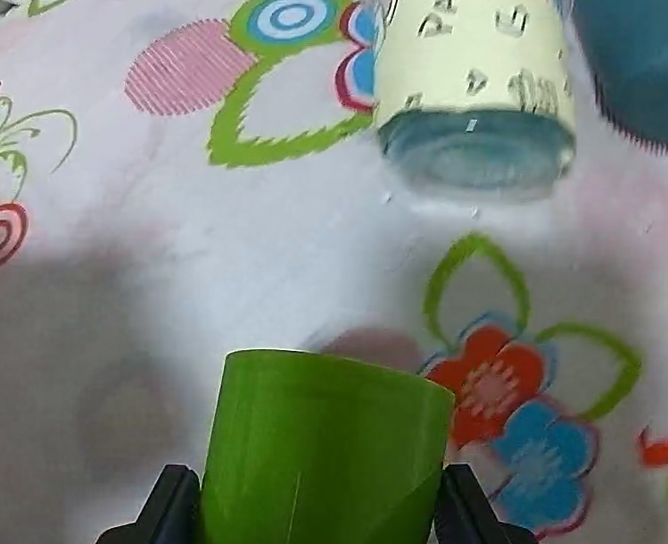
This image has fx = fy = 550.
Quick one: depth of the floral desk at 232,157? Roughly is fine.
Roughly 20cm from the viewpoint.

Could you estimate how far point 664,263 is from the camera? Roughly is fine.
It's about 17cm away.

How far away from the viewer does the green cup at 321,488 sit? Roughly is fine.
It's about 9cm away.

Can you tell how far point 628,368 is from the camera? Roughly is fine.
16cm, roughly.

